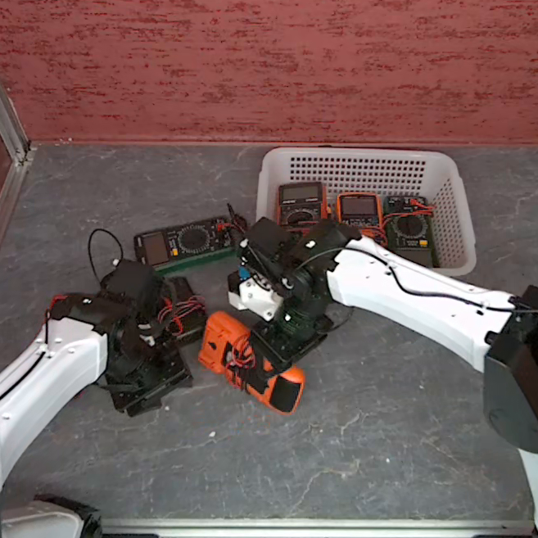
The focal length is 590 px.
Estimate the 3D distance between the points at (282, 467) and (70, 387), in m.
0.398
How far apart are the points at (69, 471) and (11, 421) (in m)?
0.418
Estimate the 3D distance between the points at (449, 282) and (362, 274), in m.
0.085
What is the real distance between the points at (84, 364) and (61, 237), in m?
0.558
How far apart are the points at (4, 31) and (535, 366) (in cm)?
100.1
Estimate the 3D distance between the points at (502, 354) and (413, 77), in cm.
74.9
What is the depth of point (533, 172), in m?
1.198
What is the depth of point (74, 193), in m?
1.159
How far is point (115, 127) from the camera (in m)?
1.240
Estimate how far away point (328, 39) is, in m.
1.066
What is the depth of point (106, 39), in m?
1.074
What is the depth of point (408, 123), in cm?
122.6
